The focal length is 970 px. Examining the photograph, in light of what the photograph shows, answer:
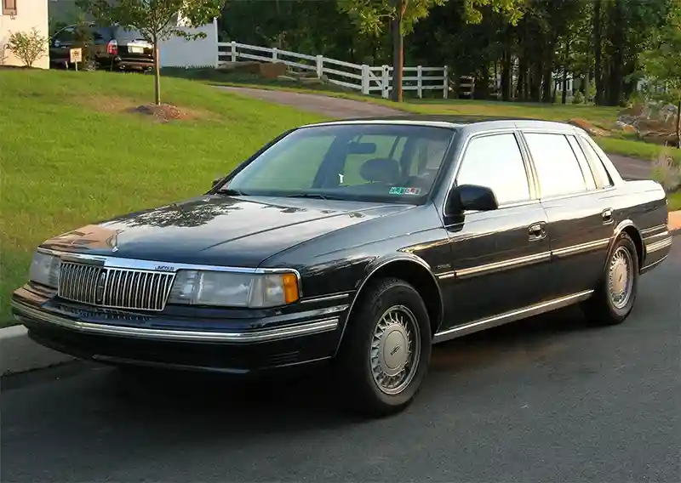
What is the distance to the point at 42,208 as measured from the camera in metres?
9.96

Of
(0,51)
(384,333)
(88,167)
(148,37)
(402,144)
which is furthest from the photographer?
(0,51)

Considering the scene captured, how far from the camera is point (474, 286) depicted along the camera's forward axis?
5.90 metres

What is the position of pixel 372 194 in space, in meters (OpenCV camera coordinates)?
(0.19, -0.29, 5.92)

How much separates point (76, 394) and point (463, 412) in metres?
2.23

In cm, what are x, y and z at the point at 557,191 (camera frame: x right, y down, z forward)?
(156, -36, 696)

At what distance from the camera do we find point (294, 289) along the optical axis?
4.73 m

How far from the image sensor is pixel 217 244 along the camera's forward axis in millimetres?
4871

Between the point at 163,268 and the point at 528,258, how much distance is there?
266 cm

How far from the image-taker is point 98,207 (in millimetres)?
10367

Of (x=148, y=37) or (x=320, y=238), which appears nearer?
(x=320, y=238)

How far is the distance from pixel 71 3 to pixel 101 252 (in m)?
44.5

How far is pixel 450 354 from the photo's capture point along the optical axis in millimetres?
6703

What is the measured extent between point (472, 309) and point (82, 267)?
2.36 m

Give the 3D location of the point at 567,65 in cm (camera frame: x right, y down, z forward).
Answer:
(1310, -1020, 5600)

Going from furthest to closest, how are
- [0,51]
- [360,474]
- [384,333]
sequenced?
[0,51]
[384,333]
[360,474]

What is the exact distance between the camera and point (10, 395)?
18.3 feet

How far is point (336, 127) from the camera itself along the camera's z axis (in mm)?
6676

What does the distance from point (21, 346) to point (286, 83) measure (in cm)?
2823

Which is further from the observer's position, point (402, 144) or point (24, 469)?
point (402, 144)

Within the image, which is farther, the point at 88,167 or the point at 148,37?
the point at 148,37

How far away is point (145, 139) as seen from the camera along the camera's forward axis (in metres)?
14.5

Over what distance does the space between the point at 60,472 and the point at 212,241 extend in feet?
4.35
